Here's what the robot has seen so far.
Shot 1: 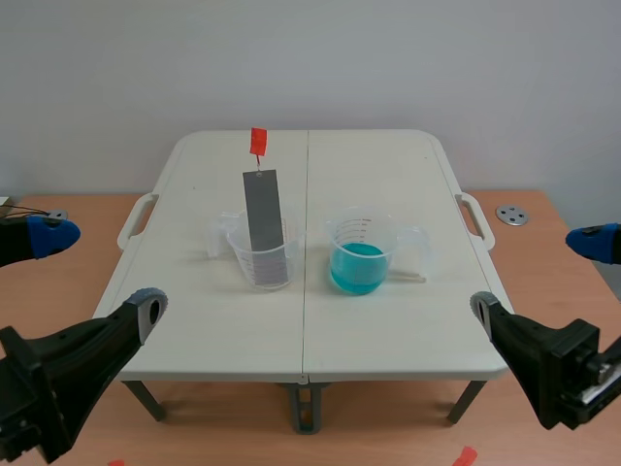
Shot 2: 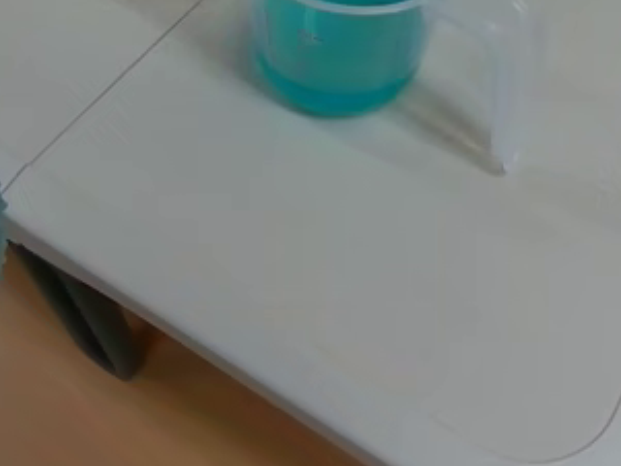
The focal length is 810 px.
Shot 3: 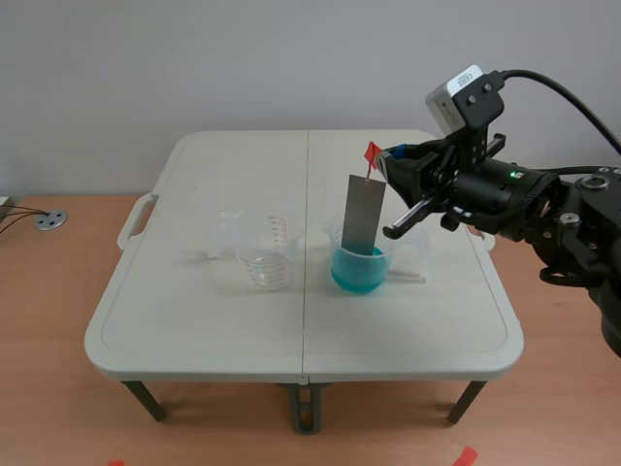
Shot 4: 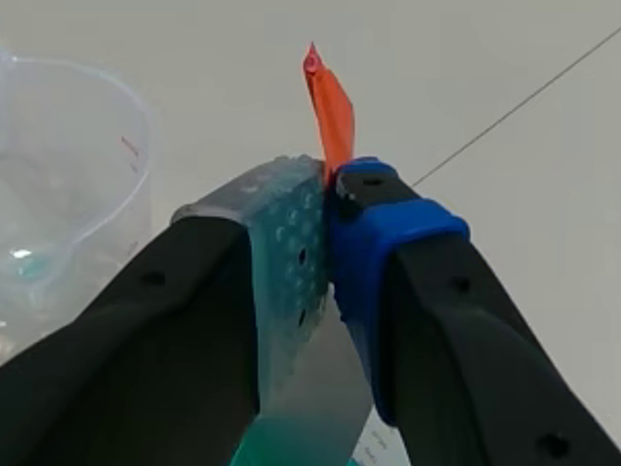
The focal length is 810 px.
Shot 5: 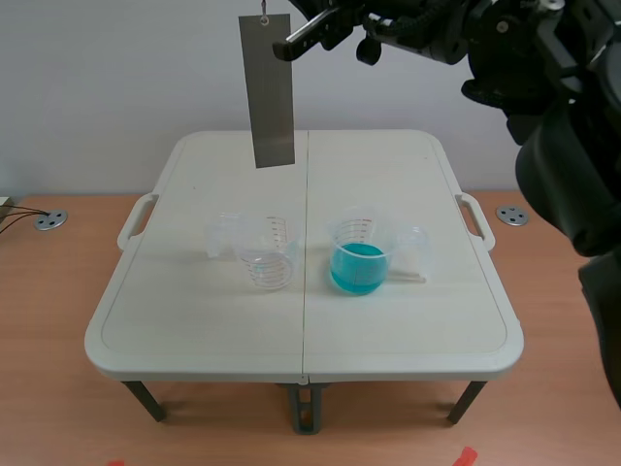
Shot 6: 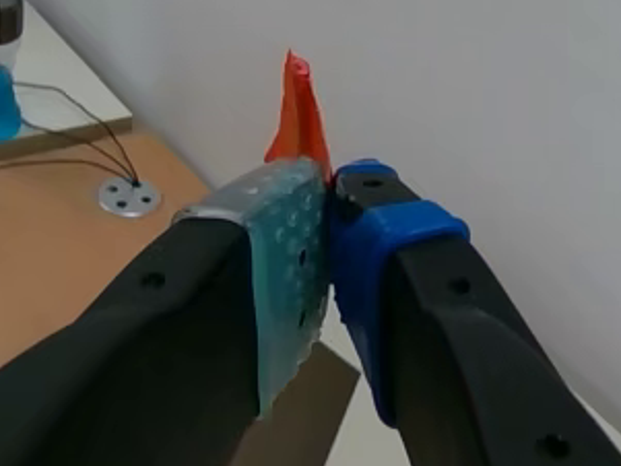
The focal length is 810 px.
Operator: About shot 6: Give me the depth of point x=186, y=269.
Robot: 3.8 in
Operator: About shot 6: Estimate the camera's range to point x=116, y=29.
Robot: 43.6 in
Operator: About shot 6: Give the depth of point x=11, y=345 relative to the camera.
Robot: 31.7 in
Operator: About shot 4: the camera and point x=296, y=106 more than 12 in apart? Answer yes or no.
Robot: yes
